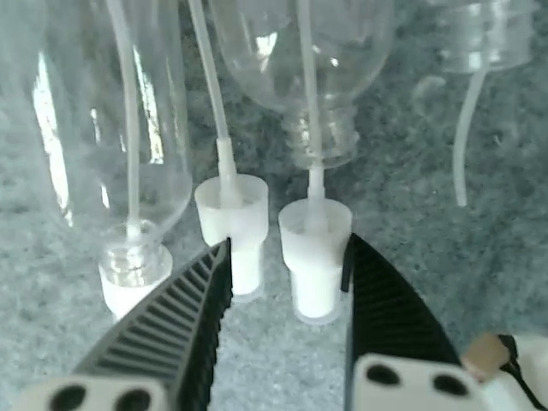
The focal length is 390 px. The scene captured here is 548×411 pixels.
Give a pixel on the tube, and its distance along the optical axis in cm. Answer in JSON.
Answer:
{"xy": [316, 183], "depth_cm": 12.5}

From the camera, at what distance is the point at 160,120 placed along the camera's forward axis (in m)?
0.125

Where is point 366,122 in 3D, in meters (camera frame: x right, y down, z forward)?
(0.030, -0.028, 0.126)

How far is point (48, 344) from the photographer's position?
0.162m

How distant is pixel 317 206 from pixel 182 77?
58mm

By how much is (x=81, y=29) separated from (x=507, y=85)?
0.130 meters

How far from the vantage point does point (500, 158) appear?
0.130 meters

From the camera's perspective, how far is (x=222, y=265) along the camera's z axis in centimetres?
11.8

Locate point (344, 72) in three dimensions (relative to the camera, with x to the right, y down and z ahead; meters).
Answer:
(0.021, -0.041, 0.117)

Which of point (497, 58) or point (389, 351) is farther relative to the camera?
point (497, 58)

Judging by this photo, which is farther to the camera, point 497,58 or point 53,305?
point 53,305

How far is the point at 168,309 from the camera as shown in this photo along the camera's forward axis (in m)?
0.098

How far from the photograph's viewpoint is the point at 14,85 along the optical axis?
12.1 cm

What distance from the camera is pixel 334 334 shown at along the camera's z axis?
0.533 feet

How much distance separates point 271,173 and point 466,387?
8.5cm

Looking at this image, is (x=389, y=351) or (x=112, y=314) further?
(x=112, y=314)

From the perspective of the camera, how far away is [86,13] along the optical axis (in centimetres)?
11.2

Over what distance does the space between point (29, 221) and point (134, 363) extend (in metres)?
0.086
